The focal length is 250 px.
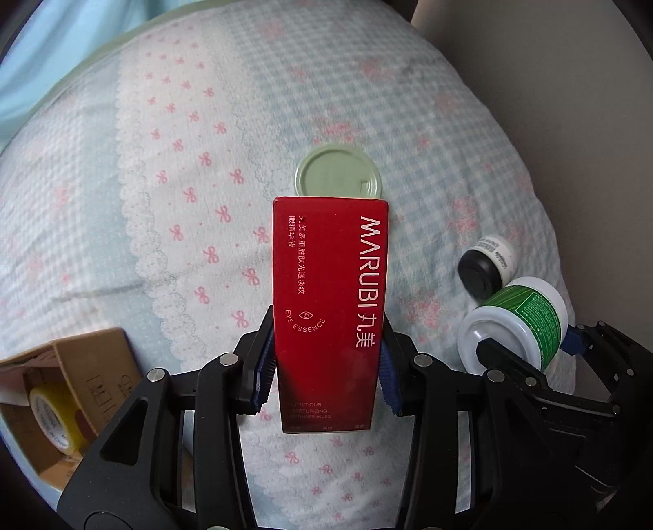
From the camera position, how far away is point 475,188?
25.5 centimetres

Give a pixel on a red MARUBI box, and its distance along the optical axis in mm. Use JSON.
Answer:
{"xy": [330, 294], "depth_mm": 85}

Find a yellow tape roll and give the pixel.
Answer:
[51, 415]

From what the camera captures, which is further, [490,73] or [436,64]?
[490,73]

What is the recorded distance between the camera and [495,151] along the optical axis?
0.924ft

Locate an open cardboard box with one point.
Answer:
(96, 372)

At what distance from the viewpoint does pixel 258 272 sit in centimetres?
21.1

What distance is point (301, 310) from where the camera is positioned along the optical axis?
86 millimetres

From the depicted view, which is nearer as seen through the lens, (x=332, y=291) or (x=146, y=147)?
(x=332, y=291)

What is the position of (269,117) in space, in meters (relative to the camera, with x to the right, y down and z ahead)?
(-0.059, -0.138, 0.231)

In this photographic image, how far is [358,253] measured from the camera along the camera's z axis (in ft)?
0.28

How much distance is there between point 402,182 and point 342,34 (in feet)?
0.84

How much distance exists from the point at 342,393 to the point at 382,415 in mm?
164

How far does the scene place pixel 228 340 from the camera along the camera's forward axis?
19.8cm

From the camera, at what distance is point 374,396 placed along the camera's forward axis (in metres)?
0.09

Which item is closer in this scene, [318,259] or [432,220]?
[318,259]

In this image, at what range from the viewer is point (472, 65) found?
36.8cm

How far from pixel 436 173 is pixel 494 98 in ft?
1.16

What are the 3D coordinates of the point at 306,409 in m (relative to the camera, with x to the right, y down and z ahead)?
(-0.008, 0.066, 0.089)

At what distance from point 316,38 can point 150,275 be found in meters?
0.36
